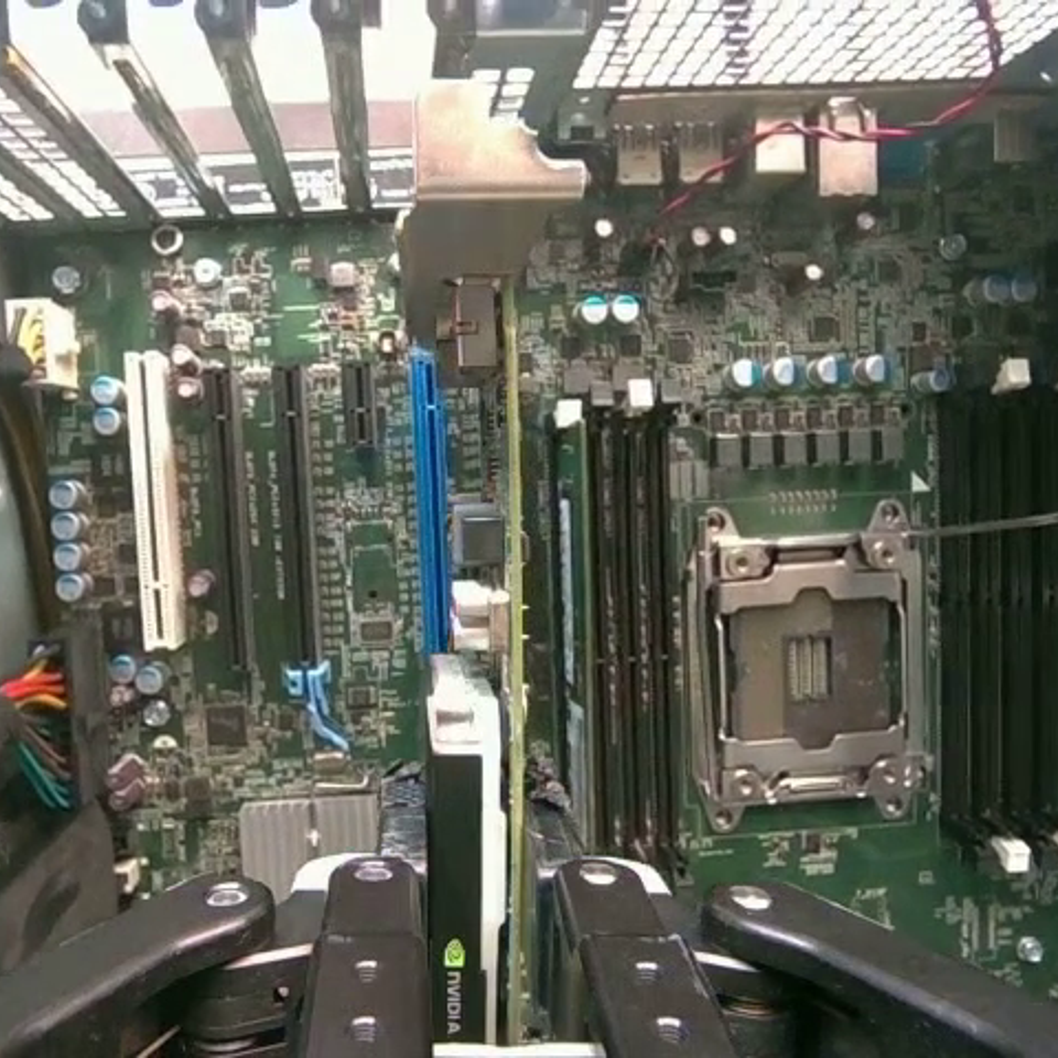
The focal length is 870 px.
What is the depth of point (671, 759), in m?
0.269
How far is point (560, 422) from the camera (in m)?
0.246
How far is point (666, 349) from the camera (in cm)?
26.5
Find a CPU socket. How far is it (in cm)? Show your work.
Pixel: (810, 622)
Opposite edges: (806, 536), (806, 801)
Span in the image = 801 − 536 = 265 px
Physical span ≈ 8.4 cm
Distance = focal length × physical span / span in the image = 870 × 8.4 / 265 = 27.6 cm
